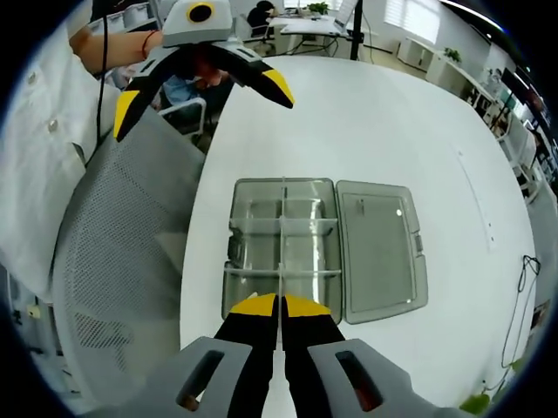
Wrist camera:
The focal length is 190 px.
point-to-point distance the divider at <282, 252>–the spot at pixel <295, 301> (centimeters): 11.8
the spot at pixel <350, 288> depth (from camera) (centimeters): 17.0
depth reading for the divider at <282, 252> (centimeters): 21.8
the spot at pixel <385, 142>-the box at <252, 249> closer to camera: box at <252, 249>
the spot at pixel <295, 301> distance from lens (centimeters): 10.0
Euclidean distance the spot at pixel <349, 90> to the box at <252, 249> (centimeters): 44.5
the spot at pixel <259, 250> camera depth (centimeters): 22.3
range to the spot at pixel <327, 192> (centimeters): 21.7
